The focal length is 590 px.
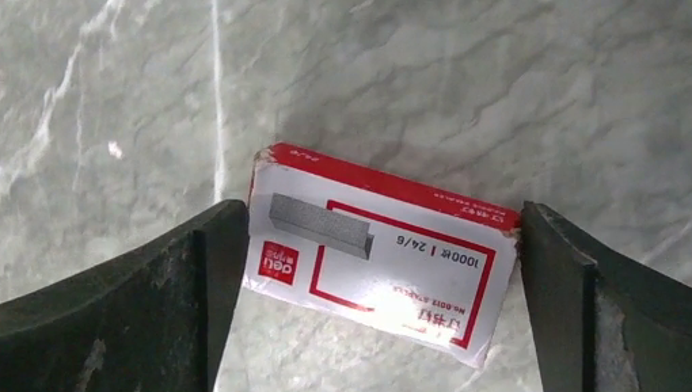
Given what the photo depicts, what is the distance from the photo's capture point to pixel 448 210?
14.5 centimetres

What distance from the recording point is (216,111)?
16.7 centimetres

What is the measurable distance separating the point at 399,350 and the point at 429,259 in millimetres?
38

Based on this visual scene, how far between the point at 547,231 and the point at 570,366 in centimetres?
2.7

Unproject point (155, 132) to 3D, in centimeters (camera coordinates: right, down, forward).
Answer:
(-5.5, -1.9, 17.5)

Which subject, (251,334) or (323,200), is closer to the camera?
(323,200)

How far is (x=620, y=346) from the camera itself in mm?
79

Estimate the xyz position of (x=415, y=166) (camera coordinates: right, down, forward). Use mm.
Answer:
(19, -8, 155)

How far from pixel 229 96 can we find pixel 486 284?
0.280 ft

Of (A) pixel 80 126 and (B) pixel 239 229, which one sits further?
(A) pixel 80 126

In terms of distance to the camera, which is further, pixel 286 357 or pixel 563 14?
pixel 286 357

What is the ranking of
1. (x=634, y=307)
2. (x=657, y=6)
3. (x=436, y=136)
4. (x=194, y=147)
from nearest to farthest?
(x=634, y=307), (x=657, y=6), (x=436, y=136), (x=194, y=147)

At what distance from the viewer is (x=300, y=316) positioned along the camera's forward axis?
0.585 ft

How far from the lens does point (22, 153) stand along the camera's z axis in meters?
0.191

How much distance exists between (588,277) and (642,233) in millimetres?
62

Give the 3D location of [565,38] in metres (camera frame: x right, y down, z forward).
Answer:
(0.053, -0.038, 0.135)

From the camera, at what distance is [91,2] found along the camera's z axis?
169 millimetres

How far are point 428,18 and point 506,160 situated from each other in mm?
41

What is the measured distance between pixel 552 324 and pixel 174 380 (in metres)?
0.072

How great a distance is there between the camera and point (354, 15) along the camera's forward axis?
0.148 m

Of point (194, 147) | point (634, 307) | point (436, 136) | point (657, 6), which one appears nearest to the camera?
point (634, 307)

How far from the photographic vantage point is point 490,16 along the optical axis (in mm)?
138

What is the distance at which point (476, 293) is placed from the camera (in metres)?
0.147
